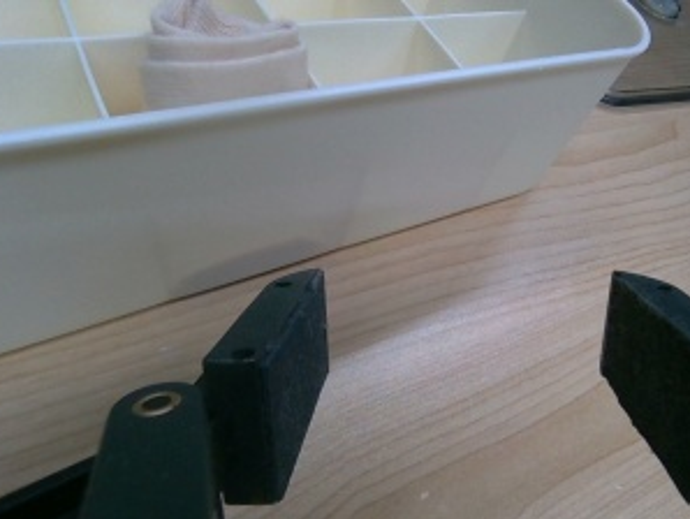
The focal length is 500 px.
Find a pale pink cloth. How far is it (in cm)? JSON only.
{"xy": [223, 56], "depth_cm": 12.9}
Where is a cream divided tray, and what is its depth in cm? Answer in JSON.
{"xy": [109, 207], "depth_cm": 10.5}
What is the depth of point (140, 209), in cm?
11.0
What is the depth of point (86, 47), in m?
0.137
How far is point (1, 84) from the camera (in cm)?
13.4
